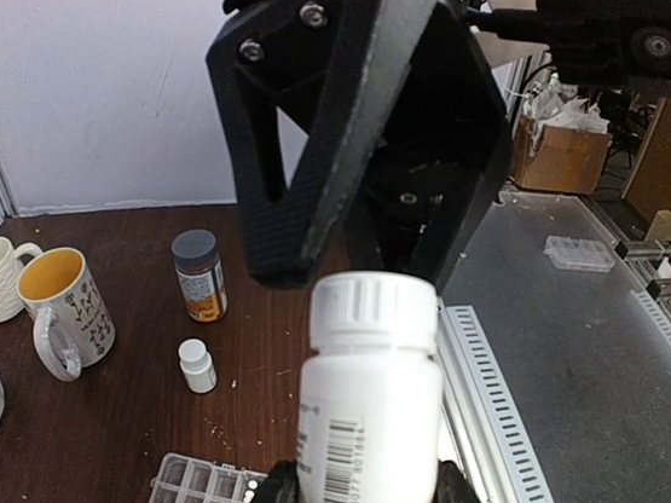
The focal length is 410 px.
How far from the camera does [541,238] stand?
0.677 meters

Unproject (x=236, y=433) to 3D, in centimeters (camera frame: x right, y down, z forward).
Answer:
(-10.2, 18.2, 37.6)

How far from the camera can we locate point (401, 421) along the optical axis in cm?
7.5

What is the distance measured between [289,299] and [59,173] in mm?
552

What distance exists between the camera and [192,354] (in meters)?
0.380

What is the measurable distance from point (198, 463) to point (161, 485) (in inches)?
1.74

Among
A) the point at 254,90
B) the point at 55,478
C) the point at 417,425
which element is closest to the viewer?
the point at 417,425

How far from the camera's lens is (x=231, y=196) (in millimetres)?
767

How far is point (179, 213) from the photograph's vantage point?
0.673 metres

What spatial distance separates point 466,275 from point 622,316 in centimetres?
27.2

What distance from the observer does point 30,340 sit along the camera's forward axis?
433 millimetres

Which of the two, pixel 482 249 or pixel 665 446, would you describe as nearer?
pixel 665 446

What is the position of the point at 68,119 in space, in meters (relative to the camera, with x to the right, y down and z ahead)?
(-0.490, -0.245, 0.614)

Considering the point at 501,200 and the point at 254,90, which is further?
the point at 501,200

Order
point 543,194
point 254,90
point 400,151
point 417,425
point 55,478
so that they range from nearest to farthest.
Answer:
point 417,425 → point 254,90 → point 400,151 → point 55,478 → point 543,194

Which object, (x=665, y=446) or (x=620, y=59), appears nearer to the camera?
(x=620, y=59)

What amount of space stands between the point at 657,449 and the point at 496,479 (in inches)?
9.21

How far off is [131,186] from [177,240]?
37.1cm

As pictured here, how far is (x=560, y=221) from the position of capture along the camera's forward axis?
73.0cm

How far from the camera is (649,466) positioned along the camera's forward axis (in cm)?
33.2

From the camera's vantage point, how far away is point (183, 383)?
1.364 feet

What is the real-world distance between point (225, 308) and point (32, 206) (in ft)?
1.887

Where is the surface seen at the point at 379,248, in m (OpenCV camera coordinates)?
(0.014, -0.001, 0.132)
